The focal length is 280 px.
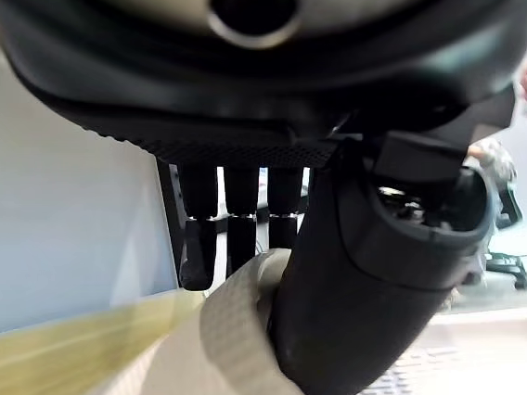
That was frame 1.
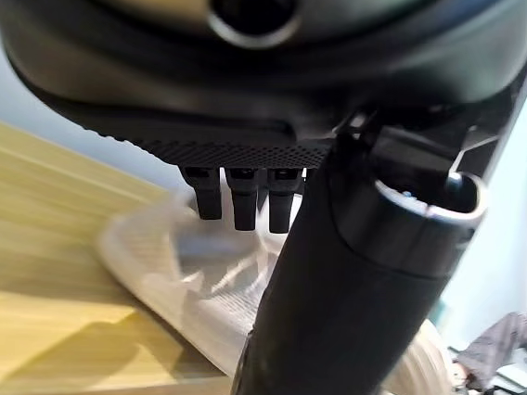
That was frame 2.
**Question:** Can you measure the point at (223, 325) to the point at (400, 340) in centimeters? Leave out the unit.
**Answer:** 10.7

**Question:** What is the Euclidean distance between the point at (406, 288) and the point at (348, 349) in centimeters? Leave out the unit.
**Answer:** 2.0

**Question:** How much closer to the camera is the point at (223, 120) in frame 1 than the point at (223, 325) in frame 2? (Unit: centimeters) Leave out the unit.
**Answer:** 8.9

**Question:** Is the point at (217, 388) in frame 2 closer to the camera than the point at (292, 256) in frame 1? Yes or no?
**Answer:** no

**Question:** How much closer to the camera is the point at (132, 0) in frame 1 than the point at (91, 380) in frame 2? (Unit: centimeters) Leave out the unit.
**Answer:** 7.8

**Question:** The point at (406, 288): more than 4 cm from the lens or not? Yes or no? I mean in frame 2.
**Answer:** yes

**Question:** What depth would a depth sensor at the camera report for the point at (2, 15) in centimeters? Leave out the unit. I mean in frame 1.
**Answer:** 4.4

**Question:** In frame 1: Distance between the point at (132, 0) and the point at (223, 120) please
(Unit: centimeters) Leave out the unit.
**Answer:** 2.3

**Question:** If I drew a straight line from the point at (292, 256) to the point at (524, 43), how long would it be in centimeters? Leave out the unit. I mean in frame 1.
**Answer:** 6.0

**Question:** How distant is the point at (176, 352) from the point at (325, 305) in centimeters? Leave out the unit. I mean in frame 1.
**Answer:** 4.7

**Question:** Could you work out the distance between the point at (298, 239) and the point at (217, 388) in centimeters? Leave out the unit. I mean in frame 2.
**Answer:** 13.8

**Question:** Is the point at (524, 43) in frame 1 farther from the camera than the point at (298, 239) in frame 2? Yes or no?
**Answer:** no

